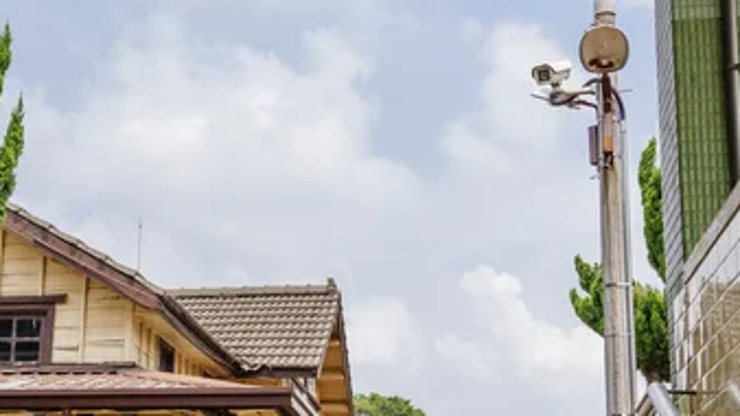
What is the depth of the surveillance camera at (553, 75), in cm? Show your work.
Edges: (530, 75), (571, 70)
True span ~ 32.7 cm
Span in pixels = sqrt((571 - 530)**2 + (75 - 70)**2) = 41 px
Focal length ~ 1300 px
Depth = focal length * true span / span in pixels = 1300 * 32.7 / 41 = 1036.8 cm
